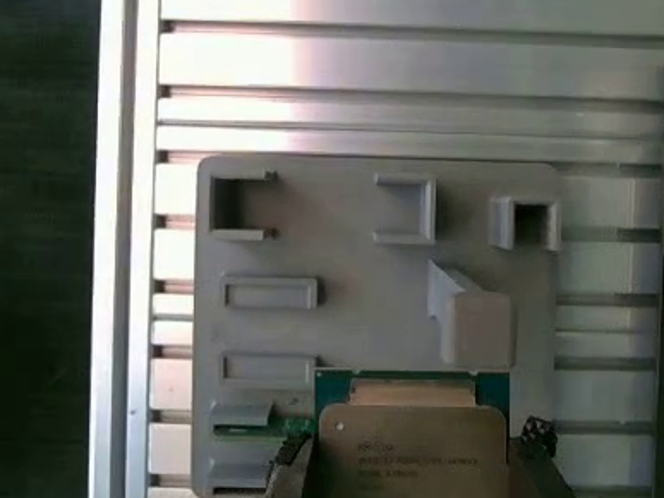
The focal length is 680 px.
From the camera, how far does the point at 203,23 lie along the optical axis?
41.1 cm

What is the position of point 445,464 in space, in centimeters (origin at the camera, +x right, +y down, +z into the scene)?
(2.6, 4.8, 15.6)

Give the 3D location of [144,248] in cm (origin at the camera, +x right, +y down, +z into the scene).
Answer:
(-11.3, -0.1, 42.2)

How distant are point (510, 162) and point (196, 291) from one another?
0.675 ft

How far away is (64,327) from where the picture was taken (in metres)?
1.292

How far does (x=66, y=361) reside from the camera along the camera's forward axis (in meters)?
1.295

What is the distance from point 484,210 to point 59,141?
1.065 meters

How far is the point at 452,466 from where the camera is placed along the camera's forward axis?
0.156 meters

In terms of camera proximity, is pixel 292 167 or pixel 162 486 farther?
pixel 162 486

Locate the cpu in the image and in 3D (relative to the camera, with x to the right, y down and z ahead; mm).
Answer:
[407,462], at (17, 48, 157)

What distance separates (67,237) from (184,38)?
962 mm

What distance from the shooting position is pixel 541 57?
40.0 cm

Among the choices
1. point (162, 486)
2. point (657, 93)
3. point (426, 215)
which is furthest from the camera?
point (162, 486)

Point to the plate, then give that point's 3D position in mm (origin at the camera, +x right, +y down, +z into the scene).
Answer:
(340, 272), at (6, 13, 411)

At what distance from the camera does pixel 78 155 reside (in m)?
1.270

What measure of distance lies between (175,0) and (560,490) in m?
0.371

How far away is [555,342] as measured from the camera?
411 mm

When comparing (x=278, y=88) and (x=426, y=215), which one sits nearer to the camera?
(x=426, y=215)

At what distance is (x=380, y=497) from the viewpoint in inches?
6.20
